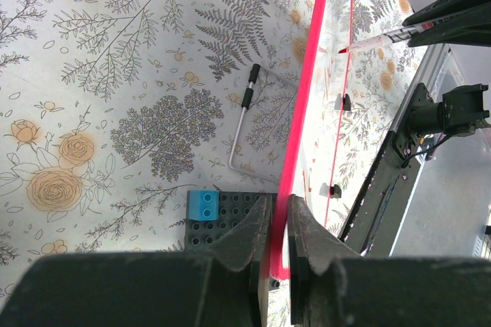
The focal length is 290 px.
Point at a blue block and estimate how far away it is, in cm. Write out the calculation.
Position in the image: (202, 199)
Edge pixels: (187, 206), (218, 206)
Apparent size = 218 - 187 = 31 px
True size: about 3.4 cm
Distance = focal length * true size / apparent size = 290 * 3.4 / 31 = 31.8 cm
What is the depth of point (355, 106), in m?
0.529
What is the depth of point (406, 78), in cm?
64.5
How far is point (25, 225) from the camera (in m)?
0.248
